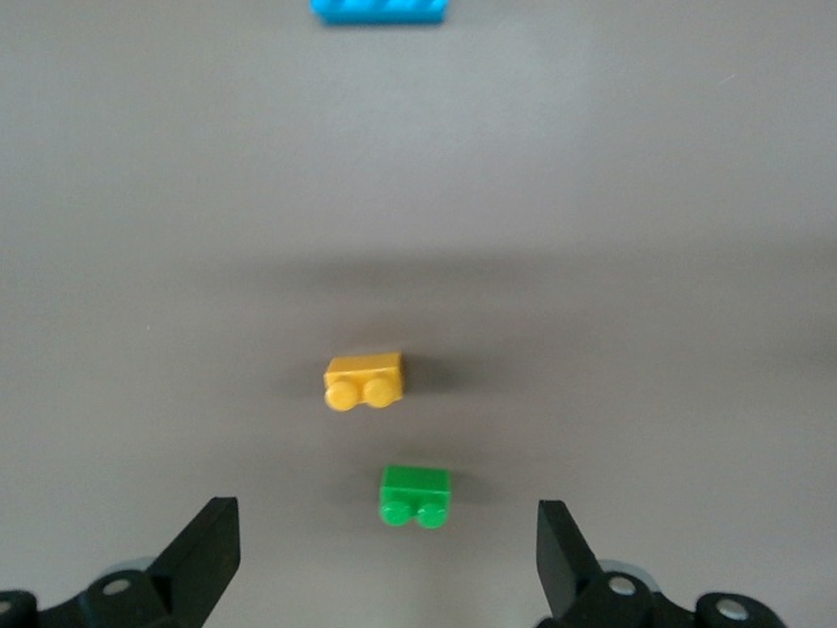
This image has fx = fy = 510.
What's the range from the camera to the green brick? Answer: 0.47 m
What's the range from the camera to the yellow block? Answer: 0.43 m
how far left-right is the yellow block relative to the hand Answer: Left by 0.03 m
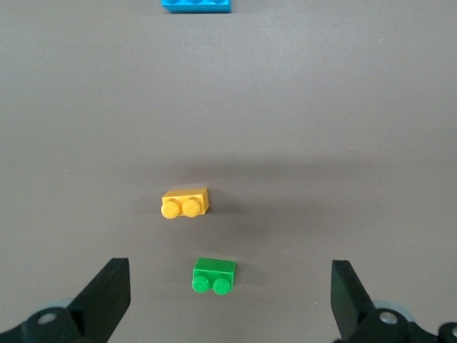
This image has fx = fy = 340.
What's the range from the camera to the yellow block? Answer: 0.50 m
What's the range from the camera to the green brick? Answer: 0.52 m
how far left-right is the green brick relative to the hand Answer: Left by 0.05 m
